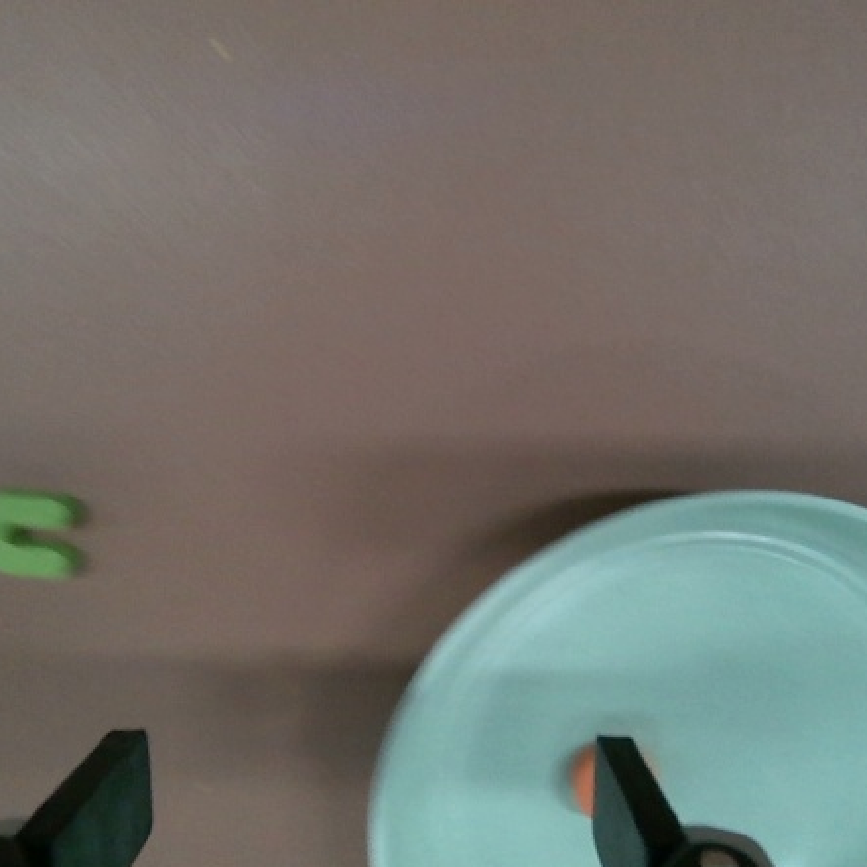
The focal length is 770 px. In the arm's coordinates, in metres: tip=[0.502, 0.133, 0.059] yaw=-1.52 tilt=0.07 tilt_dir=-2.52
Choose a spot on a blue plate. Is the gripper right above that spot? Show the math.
Blue plate: at (828, 690)
Going straight down, the gripper lands at: (381, 636)
Offset right in the picture ≈ 0.138 m
Offset up in the picture ≈ -0.022 m
Picture right, in the arm's axes = (cos(yaw), sin(yaw)) = (cos(-1.52), sin(-1.52)) = (0.051, -0.999)
Picture up, in the arm's axes = (-sin(yaw), cos(yaw)) = (0.999, 0.051)
Move = offset right × picture right + offset up × picture up = 0.138 × (0.051, -0.999) + (-0.022) × (0.999, 0.051) = (-0.015, -0.139) m
Target = tip + move = (0.502, 0.133) + (-0.015, -0.139) = (0.487, -0.006) m
Distance to move = √((-0.015)² + (-0.139)²) = 0.140 m
Lined up (within 0.02 m)? 0.140 ≥ 0.02, so no
